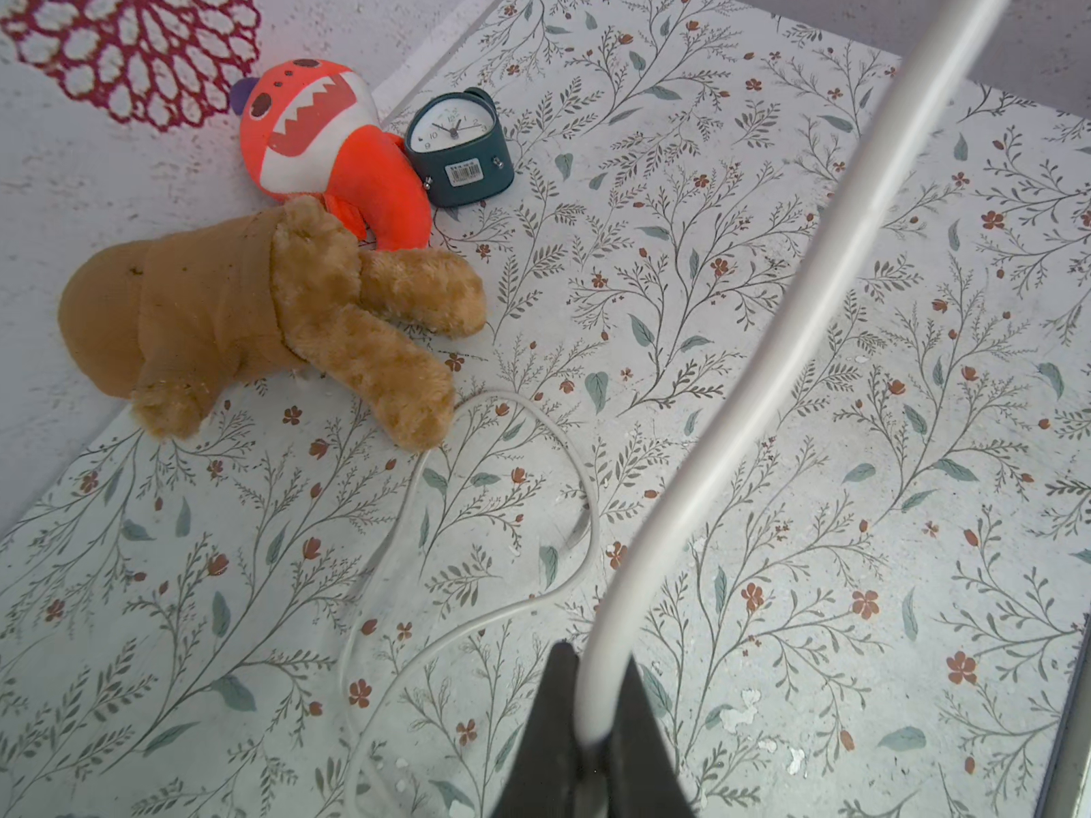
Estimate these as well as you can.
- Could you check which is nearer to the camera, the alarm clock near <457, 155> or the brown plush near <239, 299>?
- the brown plush
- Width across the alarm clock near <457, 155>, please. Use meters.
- 0.084 m
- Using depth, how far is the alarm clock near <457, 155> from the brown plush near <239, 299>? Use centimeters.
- 20.2 cm
